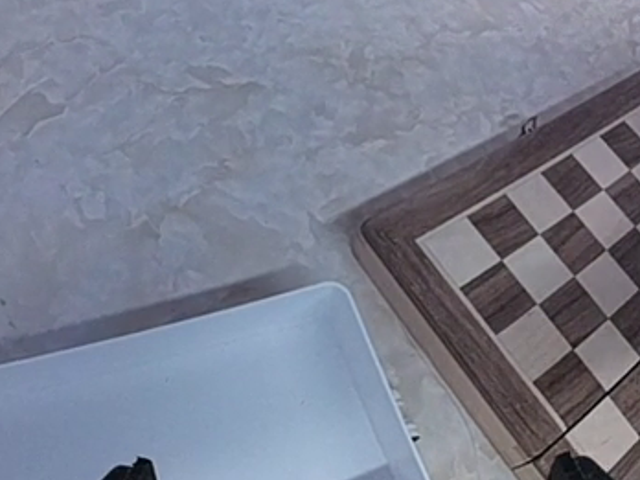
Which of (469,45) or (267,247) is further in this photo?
(469,45)

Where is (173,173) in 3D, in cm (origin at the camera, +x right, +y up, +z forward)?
(-8.0, 3.6, 35.0)

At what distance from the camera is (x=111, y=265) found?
0.32 metres

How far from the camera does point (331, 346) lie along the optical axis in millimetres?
314

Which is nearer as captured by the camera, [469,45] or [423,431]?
[423,431]

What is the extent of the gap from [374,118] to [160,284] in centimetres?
16.5

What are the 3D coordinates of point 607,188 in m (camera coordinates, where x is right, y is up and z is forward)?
(0.173, 0.029, 0.365)

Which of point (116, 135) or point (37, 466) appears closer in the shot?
point (37, 466)

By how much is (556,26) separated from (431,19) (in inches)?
4.30

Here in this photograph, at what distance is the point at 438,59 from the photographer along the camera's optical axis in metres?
0.43

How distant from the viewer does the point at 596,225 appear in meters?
0.35

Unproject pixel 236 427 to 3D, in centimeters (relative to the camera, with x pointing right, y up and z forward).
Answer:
(-3.8, -8.6, 29.0)

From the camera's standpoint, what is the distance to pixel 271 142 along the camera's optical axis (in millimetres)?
371

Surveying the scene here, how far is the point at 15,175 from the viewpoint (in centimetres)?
33.3

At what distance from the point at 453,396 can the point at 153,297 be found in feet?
0.51

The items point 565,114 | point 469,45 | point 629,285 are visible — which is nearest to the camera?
point 629,285

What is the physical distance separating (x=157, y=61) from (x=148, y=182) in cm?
9.0

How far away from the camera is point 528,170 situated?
0.36 metres

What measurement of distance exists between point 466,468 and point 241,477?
0.11 metres

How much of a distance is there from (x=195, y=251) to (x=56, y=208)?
0.262 feet

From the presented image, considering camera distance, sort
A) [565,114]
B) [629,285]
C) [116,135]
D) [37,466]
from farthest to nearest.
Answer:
[565,114], [116,135], [629,285], [37,466]

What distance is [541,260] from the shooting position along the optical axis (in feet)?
1.09

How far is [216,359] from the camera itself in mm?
302
